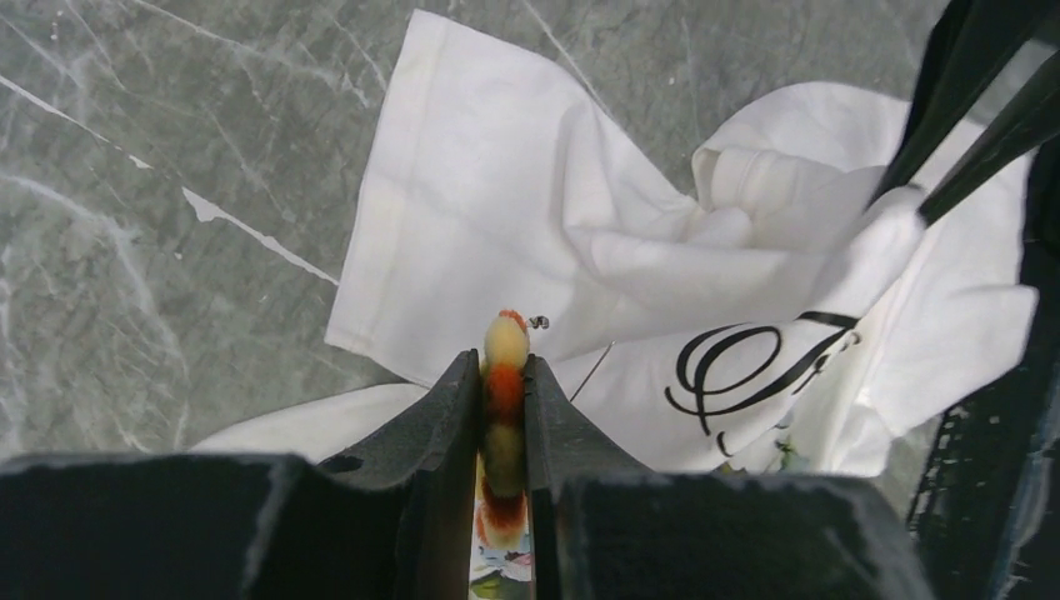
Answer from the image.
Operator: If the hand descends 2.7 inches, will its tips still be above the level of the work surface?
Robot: Yep
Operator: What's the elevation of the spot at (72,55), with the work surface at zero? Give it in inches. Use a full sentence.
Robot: Relative to the work surface, the height of the spot at (72,55) is 0.0 inches.
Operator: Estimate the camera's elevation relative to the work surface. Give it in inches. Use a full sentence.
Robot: The lens's height over the work surface is 11.0 inches.
